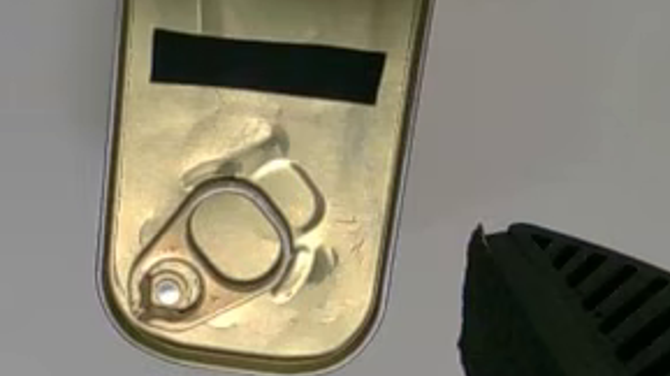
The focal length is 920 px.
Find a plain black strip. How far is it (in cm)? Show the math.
Location: (186, 59)
Endpoints: (154, 54), (380, 78)
Size in pixels = sqrt((380 - 154)**2 + (78 - 54)**2) = 227 px
Actual size ~ 4.2 cm
Depth = focal length * actual size / size in pixels = 920 * 4.2 / 227 = 17.0 cm
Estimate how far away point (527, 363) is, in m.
0.10
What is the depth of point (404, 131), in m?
0.17
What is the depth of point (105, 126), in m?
0.22
